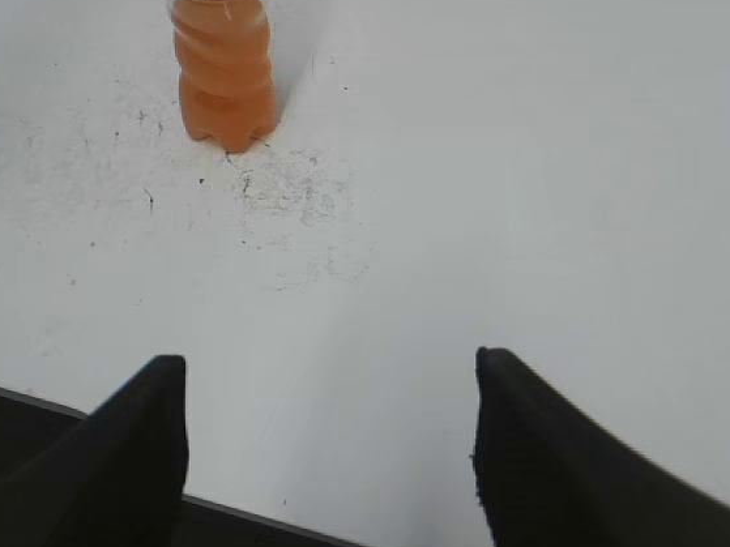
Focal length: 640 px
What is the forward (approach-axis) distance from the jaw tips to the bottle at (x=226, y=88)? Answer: 27 cm
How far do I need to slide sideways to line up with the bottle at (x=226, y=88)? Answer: 6 cm to the left
